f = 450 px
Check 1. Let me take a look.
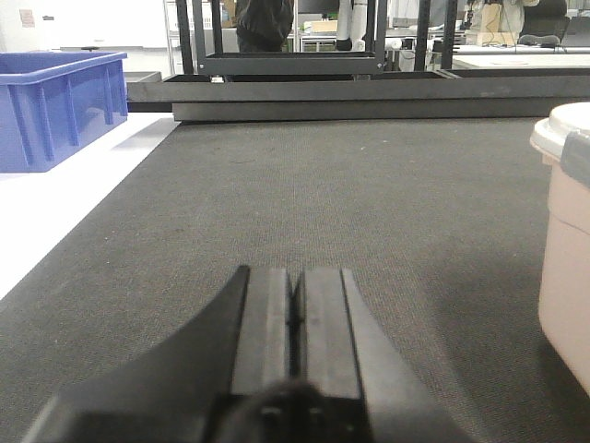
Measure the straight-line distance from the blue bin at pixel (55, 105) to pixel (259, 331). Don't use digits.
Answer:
thirty-two inches
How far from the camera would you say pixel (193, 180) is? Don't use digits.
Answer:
twenty-six inches
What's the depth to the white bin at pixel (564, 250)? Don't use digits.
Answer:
ten inches
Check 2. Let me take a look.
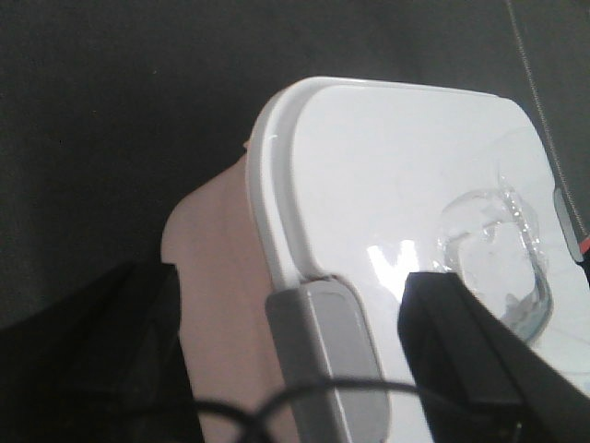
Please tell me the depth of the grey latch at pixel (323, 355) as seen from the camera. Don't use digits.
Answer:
six inches
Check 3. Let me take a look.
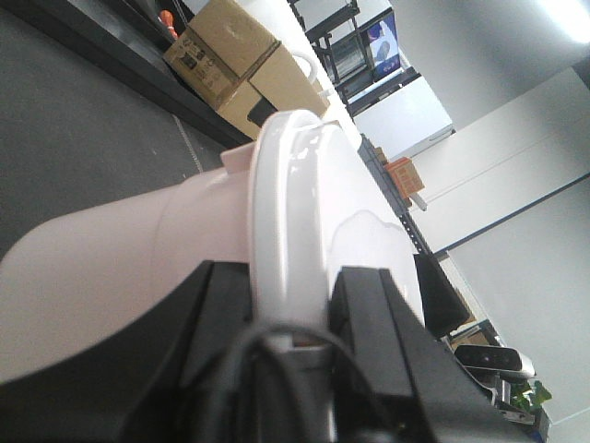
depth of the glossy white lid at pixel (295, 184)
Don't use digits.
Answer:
five inches
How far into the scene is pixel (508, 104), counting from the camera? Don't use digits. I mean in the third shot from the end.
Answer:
thirty-seven inches
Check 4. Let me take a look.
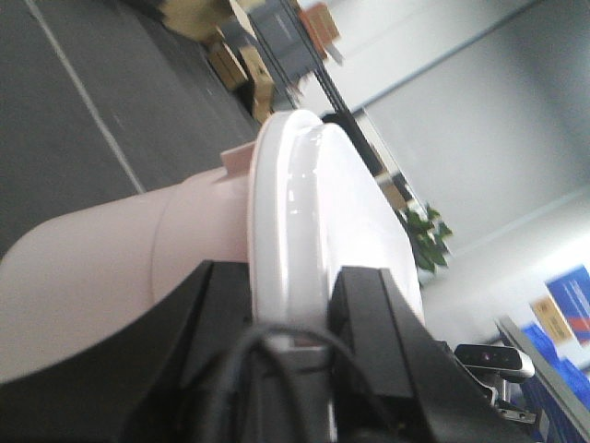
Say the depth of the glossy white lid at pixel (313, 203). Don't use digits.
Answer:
five inches
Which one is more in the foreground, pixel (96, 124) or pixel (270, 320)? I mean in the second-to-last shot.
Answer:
pixel (270, 320)
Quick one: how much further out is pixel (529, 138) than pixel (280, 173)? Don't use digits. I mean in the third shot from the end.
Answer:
seven inches
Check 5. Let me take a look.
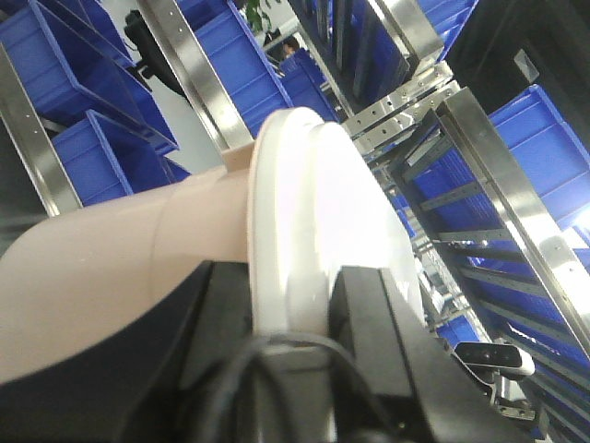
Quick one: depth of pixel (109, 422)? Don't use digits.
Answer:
two inches
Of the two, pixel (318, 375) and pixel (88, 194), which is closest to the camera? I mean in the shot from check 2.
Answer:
pixel (318, 375)
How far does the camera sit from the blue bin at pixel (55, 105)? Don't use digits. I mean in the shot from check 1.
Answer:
thirty inches
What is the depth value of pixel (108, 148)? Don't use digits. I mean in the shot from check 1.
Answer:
thirty-five inches
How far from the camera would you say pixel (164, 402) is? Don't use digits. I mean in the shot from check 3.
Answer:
three inches
